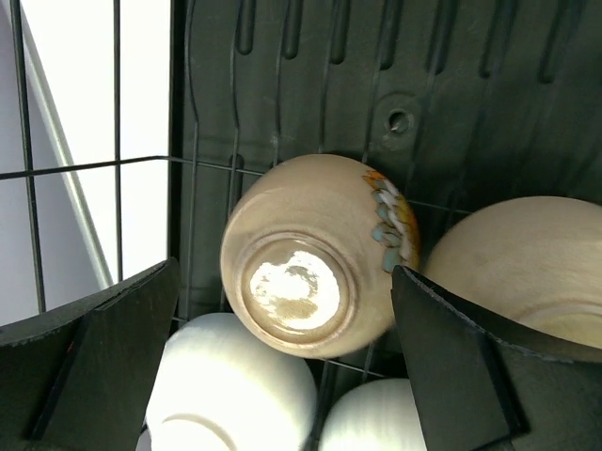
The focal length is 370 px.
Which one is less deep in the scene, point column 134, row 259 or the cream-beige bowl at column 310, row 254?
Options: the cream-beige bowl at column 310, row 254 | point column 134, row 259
the cream-beige bowl at column 310, row 254
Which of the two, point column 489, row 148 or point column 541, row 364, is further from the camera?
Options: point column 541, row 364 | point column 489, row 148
point column 489, row 148
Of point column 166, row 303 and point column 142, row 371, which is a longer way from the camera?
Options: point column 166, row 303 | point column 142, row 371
point column 166, row 303
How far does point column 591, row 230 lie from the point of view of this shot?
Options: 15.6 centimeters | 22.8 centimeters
15.6 centimeters
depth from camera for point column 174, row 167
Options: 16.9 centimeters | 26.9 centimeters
26.9 centimeters
